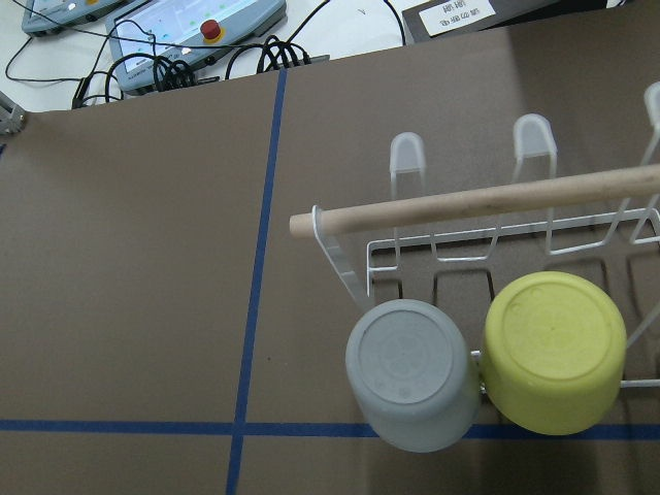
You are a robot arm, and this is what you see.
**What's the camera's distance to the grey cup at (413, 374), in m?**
0.216 m.

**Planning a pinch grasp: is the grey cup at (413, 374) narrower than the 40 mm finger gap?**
No.

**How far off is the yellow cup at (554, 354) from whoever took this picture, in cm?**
20.3 cm.

